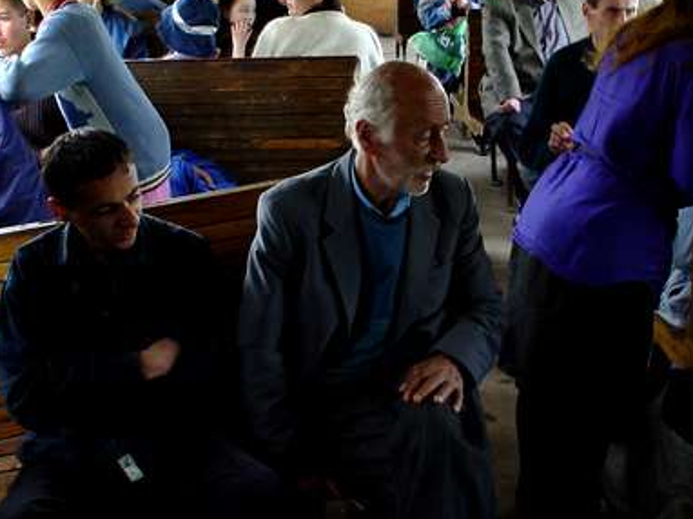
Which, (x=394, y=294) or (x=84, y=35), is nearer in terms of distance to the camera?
(x=394, y=294)

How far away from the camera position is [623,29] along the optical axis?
2436 millimetres

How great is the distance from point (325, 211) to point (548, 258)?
2.05 ft

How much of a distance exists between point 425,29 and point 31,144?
466cm

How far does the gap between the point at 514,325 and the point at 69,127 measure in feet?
4.95

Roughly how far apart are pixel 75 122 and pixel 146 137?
0.70 feet

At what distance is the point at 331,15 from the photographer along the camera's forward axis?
429 cm

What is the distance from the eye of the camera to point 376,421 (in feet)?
7.70

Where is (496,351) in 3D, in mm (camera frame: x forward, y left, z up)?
(2422, -348, -213)

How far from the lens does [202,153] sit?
4.43 metres

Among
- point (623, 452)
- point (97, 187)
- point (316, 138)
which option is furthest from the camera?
point (316, 138)

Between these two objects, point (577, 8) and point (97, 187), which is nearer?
point (97, 187)

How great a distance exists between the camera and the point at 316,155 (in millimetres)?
4341

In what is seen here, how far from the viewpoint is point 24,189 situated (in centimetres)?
294

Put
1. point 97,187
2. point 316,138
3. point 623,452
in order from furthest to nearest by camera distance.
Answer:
point 316,138
point 623,452
point 97,187

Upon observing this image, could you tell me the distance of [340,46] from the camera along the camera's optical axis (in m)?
4.27

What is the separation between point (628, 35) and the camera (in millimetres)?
2408

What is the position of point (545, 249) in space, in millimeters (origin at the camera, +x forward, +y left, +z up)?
(2580, -495, 25)

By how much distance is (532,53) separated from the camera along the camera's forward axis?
4.89 m

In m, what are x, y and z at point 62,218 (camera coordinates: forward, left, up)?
(2.22, 0.60, 0.09)

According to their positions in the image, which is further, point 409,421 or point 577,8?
point 577,8

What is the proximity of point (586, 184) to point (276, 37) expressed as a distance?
2188 millimetres

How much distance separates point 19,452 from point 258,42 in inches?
101
